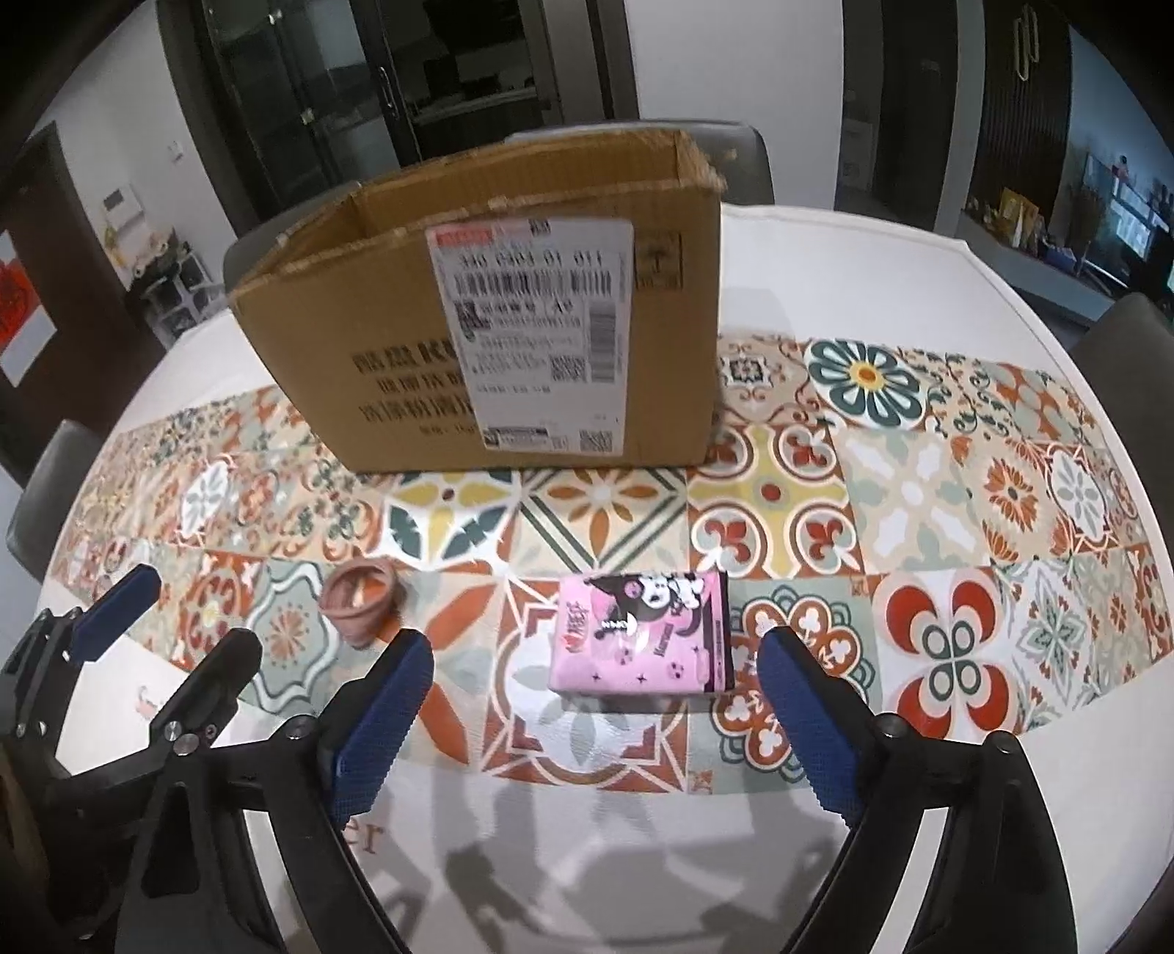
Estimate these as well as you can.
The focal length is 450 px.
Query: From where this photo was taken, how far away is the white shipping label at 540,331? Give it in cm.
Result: about 16.9 centimetres
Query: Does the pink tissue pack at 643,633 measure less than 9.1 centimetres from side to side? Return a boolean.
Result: true
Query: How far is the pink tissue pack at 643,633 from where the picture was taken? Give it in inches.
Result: about 6.6 inches
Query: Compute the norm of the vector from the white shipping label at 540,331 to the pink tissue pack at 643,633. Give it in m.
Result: about 0.124 metres
